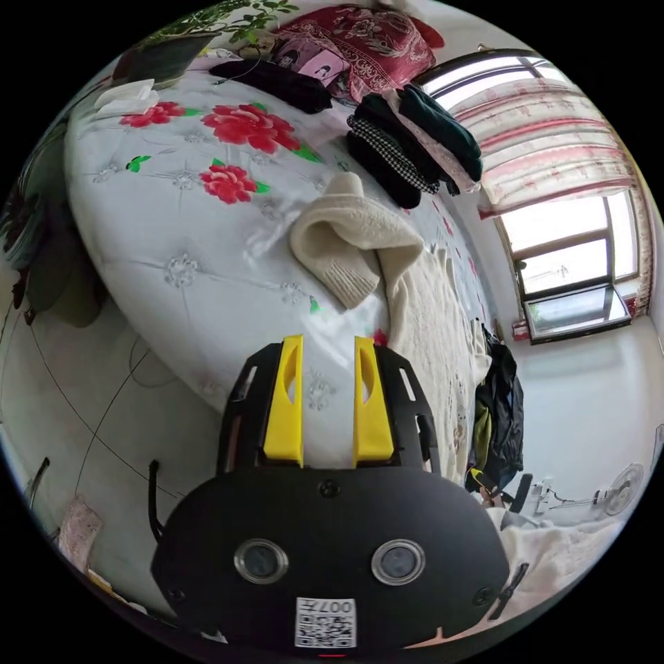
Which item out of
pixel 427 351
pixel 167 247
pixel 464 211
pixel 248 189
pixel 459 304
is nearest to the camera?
pixel 167 247

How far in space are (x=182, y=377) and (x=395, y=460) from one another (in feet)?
0.64

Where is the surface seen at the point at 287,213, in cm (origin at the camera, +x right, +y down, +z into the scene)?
(-7.0, -19.0, 25.8)

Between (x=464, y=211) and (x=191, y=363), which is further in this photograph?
(x=464, y=211)

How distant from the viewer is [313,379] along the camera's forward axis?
243mm

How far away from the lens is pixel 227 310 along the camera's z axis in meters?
0.19

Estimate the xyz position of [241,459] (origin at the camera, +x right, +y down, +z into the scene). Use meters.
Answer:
(-0.032, 0.043, 0.057)

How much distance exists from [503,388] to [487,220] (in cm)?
155.4

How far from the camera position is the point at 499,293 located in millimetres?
1733

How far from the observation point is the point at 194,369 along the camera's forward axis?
16.2cm

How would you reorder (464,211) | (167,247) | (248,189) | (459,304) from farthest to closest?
(464,211) → (459,304) → (248,189) → (167,247)

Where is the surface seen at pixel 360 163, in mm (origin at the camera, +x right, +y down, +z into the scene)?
(83, -528, 447)

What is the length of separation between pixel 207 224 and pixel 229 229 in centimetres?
2.9

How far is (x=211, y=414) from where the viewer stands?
169 millimetres

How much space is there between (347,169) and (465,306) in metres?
0.88

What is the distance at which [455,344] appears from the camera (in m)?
0.59

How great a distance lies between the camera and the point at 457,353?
1.950ft

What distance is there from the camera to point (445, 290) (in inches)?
24.14

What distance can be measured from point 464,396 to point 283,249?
0.72 metres

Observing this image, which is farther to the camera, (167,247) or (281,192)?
(281,192)

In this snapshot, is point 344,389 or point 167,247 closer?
point 167,247

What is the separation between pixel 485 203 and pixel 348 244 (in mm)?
1947

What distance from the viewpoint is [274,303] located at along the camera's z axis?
225mm
